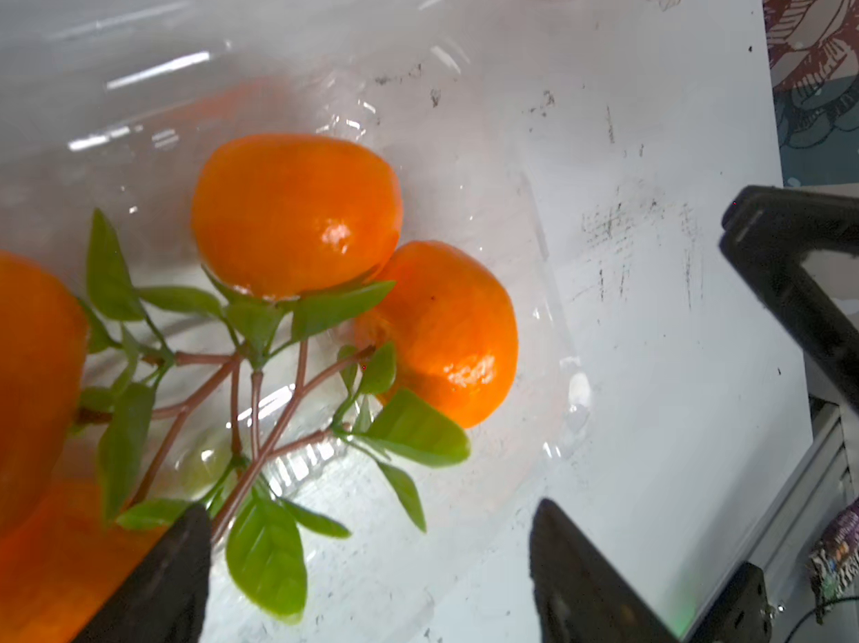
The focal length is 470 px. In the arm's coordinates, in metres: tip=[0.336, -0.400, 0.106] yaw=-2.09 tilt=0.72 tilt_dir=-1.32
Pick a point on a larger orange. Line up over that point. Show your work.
Larger orange: pixel (296, 197)
Going straight down, the gripper lands at: (241, 407)
Offset right in the picture ≈ -0.003 m
Offset up in the picture ≈ 0.065 m
Picture right, in the arm's axes = (cos(yaw), sin(yaw)) = (cos(-2.09), sin(-2.09)) = (-0.496, -0.868)
Picture up, in the arm's axes = (-sin(yaw), cos(yaw)) = (0.868, -0.496)
Move = offset right · picture right + offset up · picture up = -0.003 · (-0.496, -0.868) + 0.065 · (0.868, -0.496) = (0.058, -0.030) m
Goal = tip + move = (0.336, -0.400) + (0.058, -0.030) = (0.394, -0.430) m
Length of the move = √(0.058² + (-0.030)²) = 0.065 m
Already lined up (within 0.02 m)? 0.065 ≥ 0.02, so no
